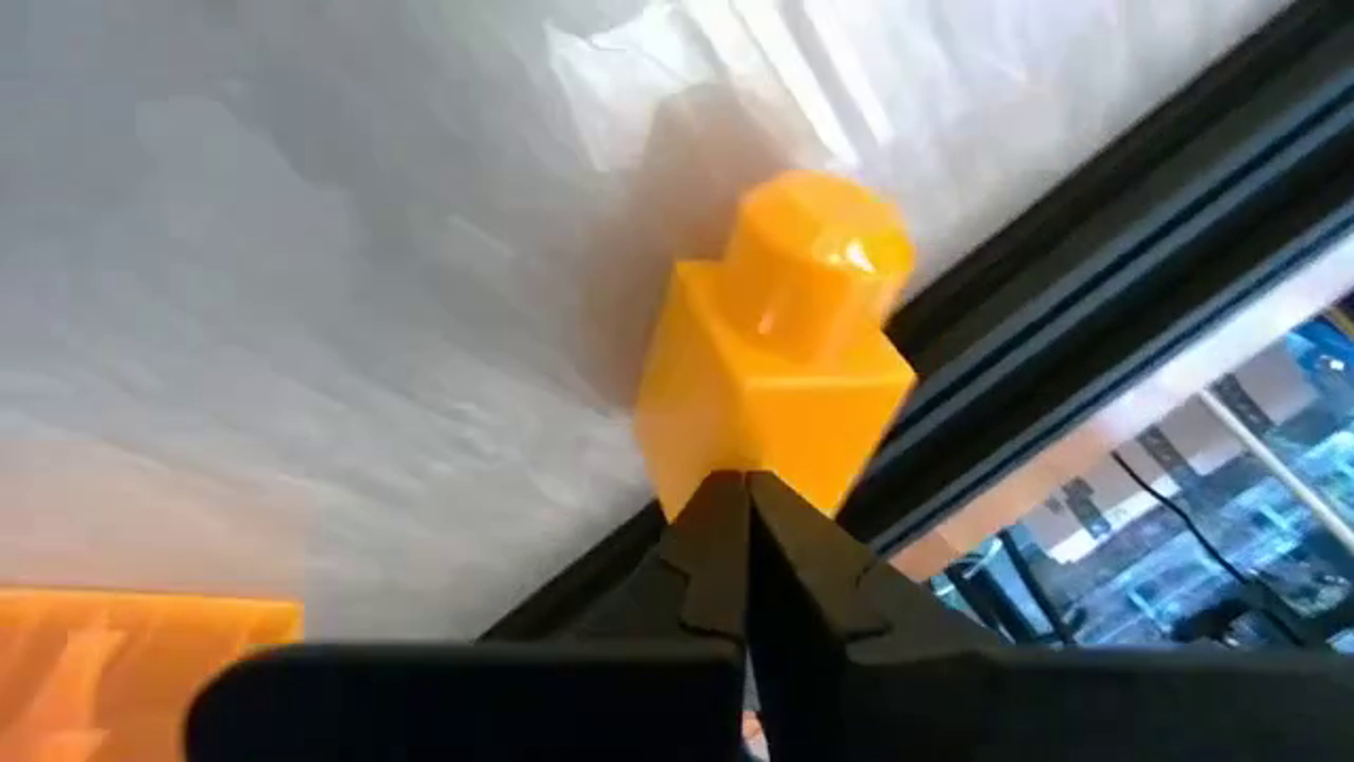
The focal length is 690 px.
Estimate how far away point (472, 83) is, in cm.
8.3
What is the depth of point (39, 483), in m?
0.096
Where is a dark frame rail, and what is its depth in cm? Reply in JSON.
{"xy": [1101, 276], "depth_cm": 14.5}
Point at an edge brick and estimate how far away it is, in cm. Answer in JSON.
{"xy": [788, 348], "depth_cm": 10.1}
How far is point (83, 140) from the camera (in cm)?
7.2
